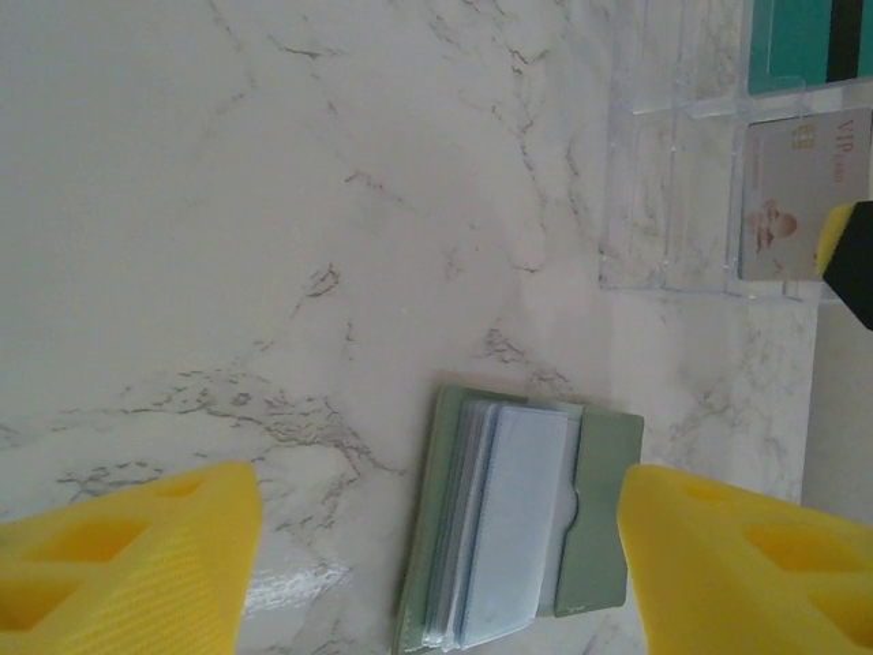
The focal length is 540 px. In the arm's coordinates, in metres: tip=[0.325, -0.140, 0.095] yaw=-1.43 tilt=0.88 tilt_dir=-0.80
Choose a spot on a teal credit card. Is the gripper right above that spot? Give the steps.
Teal credit card: pixel (808, 41)
Where the gripper would land: (240, 414)
Error right in the image ≈ 0.267 m
Error up in the image ≈ 0.168 m
Image right, in the arm's axes = (cos(yaw), sin(yaw)) = (cos(-1.43), sin(-1.43)) = (0.140, -0.990)
Image up, in the arm's axes = (-sin(yaw), cos(yaw)) = (0.990, 0.140)
Move = error right × image right + error up × image up = 0.267 × (0.140, -0.990) + 0.168 × (0.990, 0.140) = (0.204, -0.241) m
New position = tip + move = (0.325, -0.140) + (0.204, -0.241) = (0.529, -0.381) m
Length of the move = √(0.204² + (-0.241)²) = 0.316 m
Lined up (within 0.02 m)? 0.316 ≥ 0.02, so no
